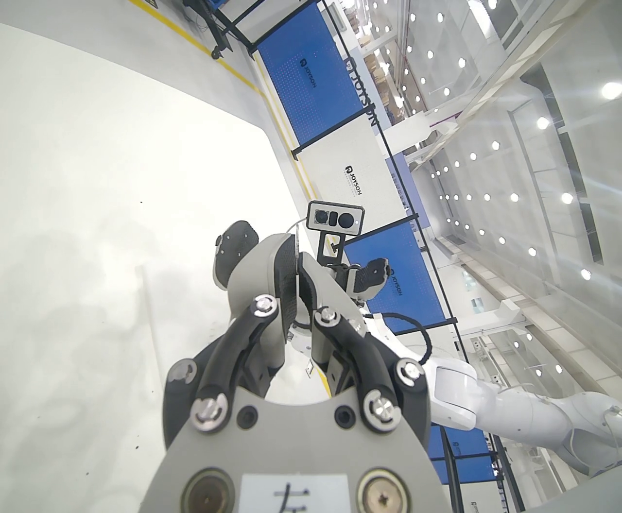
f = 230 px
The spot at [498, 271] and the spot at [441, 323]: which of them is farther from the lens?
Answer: the spot at [498, 271]
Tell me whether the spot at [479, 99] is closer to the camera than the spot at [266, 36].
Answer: nope
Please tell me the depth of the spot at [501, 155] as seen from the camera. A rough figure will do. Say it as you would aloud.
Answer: four hundred sixty-nine centimetres
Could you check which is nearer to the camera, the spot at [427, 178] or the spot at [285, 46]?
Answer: the spot at [285, 46]
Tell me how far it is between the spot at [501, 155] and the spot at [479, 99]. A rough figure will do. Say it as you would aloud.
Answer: one hundred twenty-four centimetres
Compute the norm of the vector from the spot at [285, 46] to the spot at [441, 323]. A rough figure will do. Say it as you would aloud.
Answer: four hundred ten centimetres
